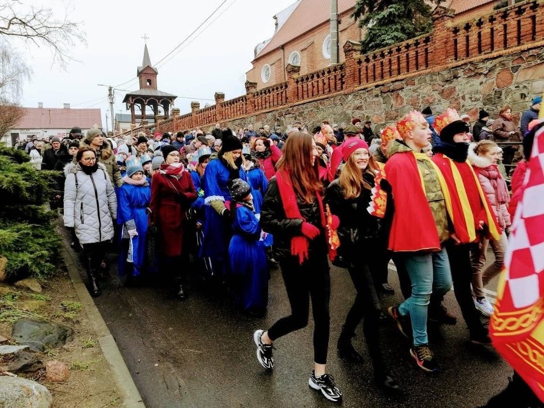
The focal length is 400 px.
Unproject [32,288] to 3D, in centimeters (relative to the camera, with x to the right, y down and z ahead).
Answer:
(-294, 104, 485)

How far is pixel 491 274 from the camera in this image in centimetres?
463

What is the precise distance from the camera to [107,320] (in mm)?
4738

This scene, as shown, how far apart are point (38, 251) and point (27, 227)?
0.38 m

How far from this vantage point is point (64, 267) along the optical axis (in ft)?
20.4

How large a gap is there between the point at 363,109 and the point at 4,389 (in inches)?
557

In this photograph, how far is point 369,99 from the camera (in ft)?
47.9

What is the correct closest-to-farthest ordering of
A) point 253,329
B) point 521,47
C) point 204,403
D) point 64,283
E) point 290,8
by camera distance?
point 204,403
point 253,329
point 64,283
point 521,47
point 290,8

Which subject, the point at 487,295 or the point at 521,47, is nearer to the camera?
the point at 487,295

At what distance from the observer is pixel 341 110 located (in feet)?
51.6

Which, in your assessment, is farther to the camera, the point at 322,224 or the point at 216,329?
the point at 216,329

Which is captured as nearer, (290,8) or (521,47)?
(521,47)

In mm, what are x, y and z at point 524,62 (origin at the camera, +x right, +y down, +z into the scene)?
(6580, -3693, 10297)

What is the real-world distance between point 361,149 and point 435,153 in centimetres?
89

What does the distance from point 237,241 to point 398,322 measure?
6.55 feet

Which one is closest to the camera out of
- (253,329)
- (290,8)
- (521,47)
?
(253,329)

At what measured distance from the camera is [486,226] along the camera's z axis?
143 inches

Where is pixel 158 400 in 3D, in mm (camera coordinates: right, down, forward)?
(-911, 1576, 3178)

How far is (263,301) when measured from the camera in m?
4.66

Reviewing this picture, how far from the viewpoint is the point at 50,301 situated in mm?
4793

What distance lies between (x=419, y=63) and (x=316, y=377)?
12.3 m

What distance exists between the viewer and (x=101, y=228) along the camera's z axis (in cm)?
559

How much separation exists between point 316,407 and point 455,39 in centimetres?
1217
